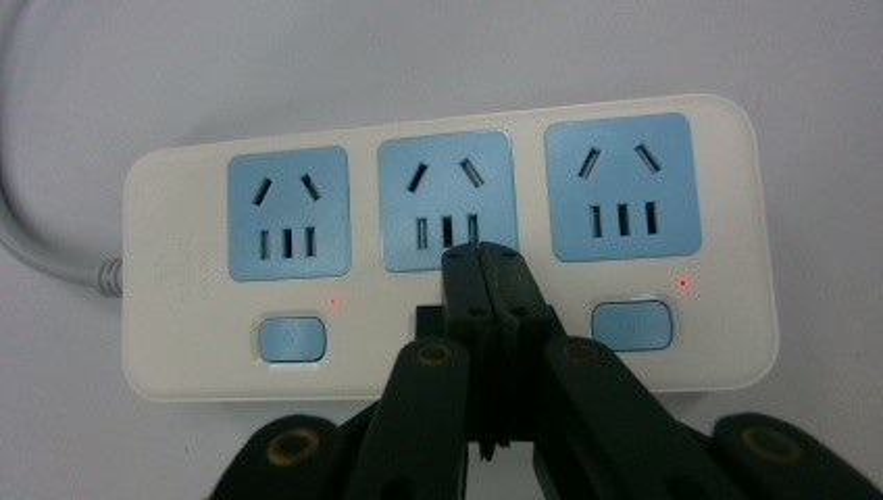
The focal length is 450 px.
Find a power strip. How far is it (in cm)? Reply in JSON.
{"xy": [292, 230], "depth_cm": 11.7}
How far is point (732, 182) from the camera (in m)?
0.105
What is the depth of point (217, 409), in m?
0.146
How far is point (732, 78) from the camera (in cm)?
13.6
